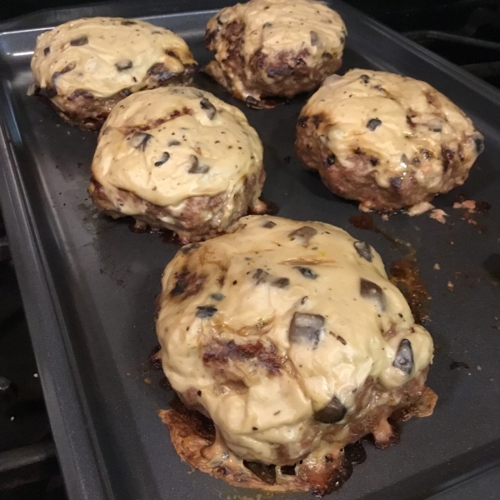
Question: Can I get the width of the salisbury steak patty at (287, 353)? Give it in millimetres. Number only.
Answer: 103

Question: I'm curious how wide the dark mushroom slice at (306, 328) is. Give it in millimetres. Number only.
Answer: 14

